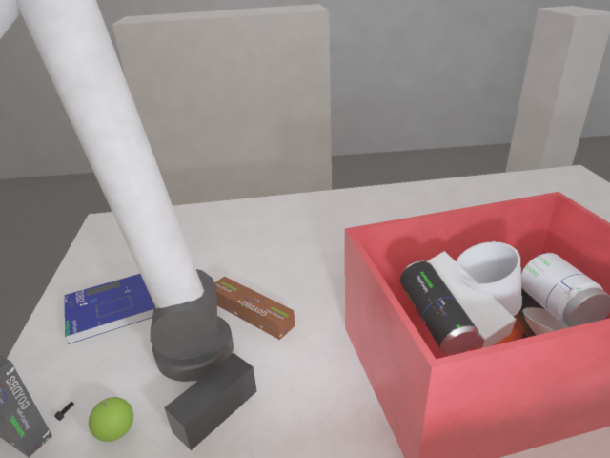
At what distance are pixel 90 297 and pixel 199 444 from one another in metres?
0.431

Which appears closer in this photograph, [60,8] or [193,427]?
[60,8]

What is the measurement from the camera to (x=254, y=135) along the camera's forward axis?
212.2 centimetres

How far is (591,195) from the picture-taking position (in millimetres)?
1241

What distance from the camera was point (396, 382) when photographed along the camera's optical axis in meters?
0.614

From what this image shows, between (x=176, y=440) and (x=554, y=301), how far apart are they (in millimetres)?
587

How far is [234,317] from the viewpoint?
89.3 centimetres

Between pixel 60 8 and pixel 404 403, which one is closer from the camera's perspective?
pixel 60 8

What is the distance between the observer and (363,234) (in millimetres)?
741

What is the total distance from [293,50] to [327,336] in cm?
147.3

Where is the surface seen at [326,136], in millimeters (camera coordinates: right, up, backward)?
(102, 439, -2169)

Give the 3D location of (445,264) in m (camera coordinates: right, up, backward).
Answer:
(0.215, -0.055, -0.694)

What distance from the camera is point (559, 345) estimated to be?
1.726 ft

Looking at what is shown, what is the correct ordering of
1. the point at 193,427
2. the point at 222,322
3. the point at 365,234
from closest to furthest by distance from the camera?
the point at 193,427
the point at 365,234
the point at 222,322

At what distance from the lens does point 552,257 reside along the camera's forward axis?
0.699 m

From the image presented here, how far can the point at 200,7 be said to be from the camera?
8.595 ft

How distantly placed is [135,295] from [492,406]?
0.693 m

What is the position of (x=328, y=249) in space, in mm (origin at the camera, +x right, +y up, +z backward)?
(55, -49, -1078)

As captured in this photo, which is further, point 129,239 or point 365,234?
point 365,234

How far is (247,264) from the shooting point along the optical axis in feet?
3.414

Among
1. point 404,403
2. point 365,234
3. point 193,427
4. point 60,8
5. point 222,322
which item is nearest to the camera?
point 60,8

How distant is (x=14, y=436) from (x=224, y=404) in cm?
29.0

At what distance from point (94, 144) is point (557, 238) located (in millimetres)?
770
